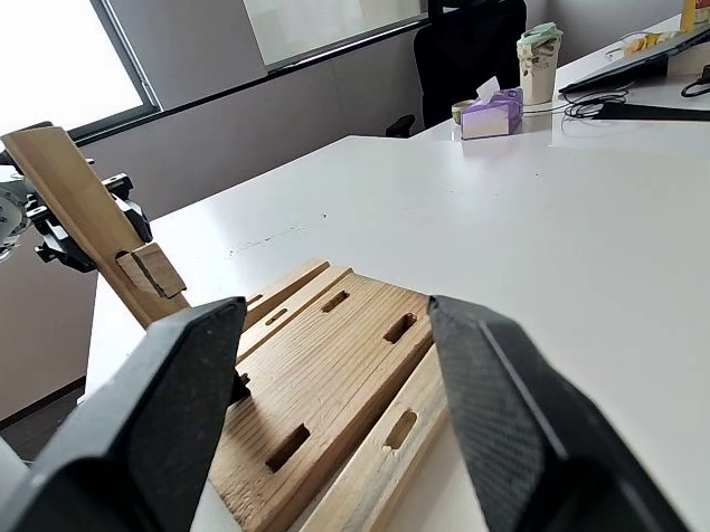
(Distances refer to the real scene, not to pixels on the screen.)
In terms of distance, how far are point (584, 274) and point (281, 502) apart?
318mm

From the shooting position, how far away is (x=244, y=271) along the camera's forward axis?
0.511 metres

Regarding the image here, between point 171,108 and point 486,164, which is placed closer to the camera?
point 486,164

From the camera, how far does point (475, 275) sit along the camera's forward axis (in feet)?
1.193

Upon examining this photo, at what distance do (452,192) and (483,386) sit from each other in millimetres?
522

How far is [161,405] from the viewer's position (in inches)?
2.30

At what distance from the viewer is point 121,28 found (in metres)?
1.122

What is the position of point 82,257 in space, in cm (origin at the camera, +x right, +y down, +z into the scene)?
(-18.5, -0.6, 22.9)

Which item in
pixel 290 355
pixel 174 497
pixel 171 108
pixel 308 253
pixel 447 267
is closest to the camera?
pixel 174 497

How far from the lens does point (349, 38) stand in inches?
60.82

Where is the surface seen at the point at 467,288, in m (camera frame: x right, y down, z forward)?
(0.116, 0.024, 0.350)

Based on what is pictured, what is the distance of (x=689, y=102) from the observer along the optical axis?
587 mm

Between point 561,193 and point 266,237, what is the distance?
0.449 m

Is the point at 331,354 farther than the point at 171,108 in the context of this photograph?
No

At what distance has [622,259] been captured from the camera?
325 mm

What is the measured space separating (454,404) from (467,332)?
2.1 centimetres

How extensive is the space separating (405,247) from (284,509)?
328mm

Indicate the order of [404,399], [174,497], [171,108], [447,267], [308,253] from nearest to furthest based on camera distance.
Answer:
[174,497] → [404,399] → [447,267] → [308,253] → [171,108]

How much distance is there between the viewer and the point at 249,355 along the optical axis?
1.015 feet

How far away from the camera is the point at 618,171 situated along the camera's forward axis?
0.463m

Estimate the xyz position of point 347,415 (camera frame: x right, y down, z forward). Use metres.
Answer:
(-0.005, 0.103, 0.227)

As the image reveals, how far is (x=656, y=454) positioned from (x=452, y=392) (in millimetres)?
198

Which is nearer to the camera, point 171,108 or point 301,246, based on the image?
point 301,246
